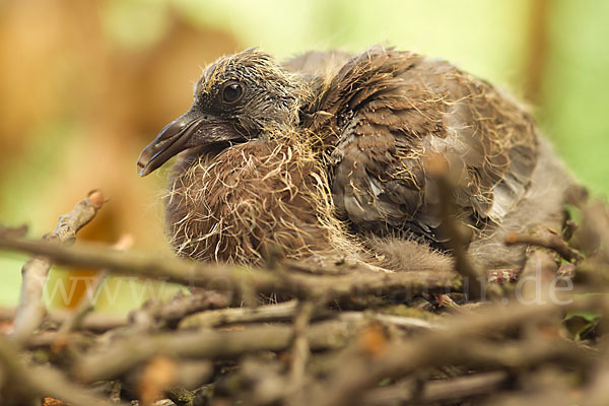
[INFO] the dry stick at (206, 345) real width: 9 mm
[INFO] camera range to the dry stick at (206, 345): 276 mm
